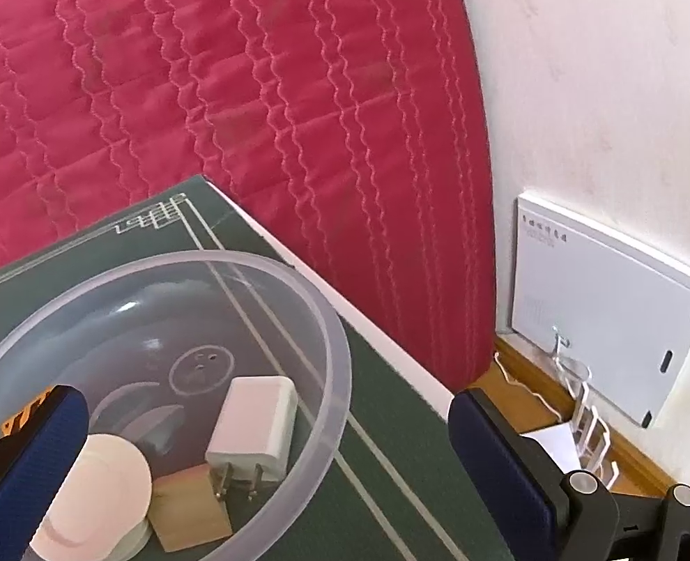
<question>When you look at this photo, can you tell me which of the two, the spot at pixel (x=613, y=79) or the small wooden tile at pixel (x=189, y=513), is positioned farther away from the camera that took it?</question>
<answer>the spot at pixel (x=613, y=79)</answer>
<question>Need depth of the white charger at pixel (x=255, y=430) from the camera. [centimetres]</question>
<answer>15.7 centimetres</answer>
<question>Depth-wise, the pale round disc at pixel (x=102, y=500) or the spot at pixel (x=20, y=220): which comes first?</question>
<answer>the pale round disc at pixel (x=102, y=500)</answer>
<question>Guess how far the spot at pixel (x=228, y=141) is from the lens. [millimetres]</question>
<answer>484 millimetres</answer>
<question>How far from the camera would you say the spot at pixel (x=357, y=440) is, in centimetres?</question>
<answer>17.4 centimetres</answer>
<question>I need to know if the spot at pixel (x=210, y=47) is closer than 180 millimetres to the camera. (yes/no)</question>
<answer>no</answer>
